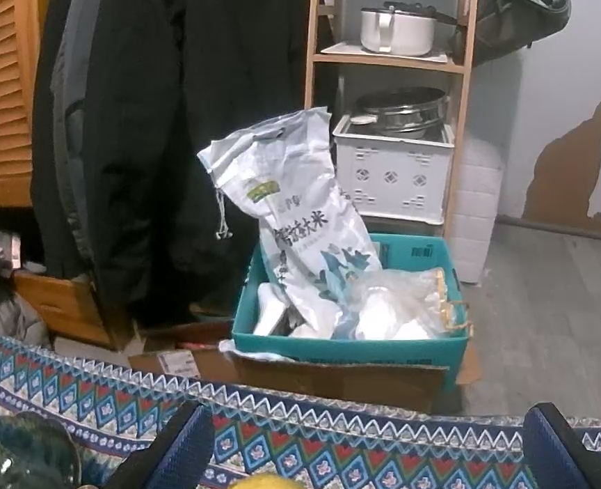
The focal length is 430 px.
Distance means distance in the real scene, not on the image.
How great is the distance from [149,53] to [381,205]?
508mm

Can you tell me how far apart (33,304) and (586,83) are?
6.385ft

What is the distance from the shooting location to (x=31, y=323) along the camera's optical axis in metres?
1.020

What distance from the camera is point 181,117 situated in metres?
0.665

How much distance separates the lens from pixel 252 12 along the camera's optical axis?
0.720 m

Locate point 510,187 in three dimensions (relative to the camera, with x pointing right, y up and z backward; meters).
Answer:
(0.814, 0.241, -1.534)

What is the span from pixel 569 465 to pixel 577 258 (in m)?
1.638

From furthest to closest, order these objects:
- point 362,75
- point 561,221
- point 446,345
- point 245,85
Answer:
point 561,221, point 362,75, point 245,85, point 446,345

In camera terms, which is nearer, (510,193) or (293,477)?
(293,477)

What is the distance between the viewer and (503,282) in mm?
1270

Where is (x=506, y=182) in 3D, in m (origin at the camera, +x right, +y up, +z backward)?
(0.794, 0.259, -1.532)

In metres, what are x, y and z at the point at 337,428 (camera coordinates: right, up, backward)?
(0.036, -0.197, -0.432)

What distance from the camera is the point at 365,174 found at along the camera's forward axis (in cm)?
79.4

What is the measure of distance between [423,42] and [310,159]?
32.9 cm

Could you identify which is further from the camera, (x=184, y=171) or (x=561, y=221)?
(x=561, y=221)

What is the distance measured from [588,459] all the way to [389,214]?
2.533 ft

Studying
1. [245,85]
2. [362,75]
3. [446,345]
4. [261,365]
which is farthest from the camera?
[362,75]

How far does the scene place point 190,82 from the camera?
63.9 centimetres

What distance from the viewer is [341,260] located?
69.5 centimetres

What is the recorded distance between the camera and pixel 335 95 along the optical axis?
100.6 cm

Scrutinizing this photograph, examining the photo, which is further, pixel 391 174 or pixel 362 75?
pixel 362 75

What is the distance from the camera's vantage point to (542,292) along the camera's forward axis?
4.007 feet

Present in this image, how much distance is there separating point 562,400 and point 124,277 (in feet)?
3.317
